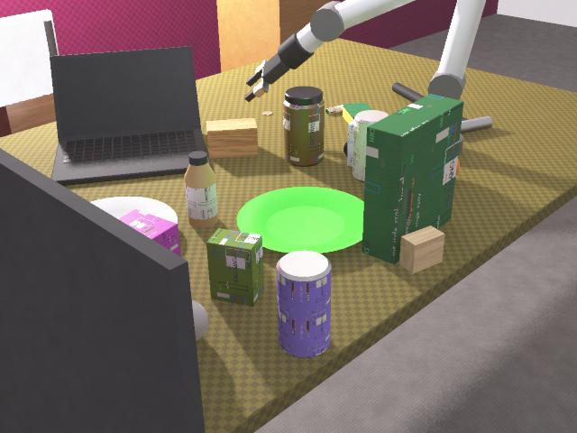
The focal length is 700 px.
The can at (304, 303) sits 2.7 ft from the camera.
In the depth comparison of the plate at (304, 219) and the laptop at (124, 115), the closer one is the plate.
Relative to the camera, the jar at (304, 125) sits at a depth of 4.3 ft.
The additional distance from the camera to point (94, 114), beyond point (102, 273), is 2.5 ft.
